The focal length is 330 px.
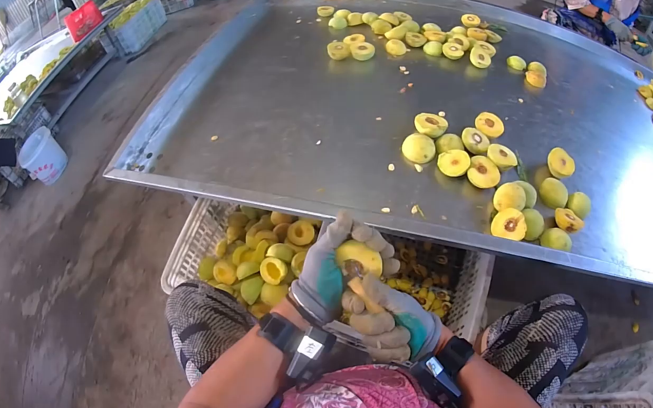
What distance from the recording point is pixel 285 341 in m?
0.36

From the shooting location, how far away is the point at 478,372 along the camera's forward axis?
12.65 inches

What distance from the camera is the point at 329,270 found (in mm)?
387

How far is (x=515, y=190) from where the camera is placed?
1.666 ft

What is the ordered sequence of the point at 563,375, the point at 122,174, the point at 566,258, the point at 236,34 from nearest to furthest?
1. the point at 563,375
2. the point at 566,258
3. the point at 122,174
4. the point at 236,34

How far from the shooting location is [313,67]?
850 mm

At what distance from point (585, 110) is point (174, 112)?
3.825ft

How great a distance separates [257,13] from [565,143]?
1131 millimetres

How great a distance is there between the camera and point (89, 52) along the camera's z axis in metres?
1.94

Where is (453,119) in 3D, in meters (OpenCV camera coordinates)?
(0.281, -0.195, 0.672)

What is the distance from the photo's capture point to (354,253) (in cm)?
38.6

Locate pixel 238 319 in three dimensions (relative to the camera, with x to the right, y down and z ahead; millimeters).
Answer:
(-150, 191, 505)

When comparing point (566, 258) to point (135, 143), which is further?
point (135, 143)

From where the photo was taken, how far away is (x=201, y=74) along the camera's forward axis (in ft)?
2.90

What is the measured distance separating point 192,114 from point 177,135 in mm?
73

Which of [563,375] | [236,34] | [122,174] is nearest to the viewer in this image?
[563,375]

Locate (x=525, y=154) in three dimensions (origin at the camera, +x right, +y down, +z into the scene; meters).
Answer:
(0.427, -0.116, 0.602)

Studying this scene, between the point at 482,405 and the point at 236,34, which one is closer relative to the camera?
the point at 482,405

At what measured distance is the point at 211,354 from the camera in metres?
0.45

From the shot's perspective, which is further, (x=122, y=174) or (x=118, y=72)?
(x=118, y=72)

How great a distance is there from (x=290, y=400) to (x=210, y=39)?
3.607ft

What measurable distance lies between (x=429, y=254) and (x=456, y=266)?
91 millimetres

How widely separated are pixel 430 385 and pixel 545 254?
0.30 m
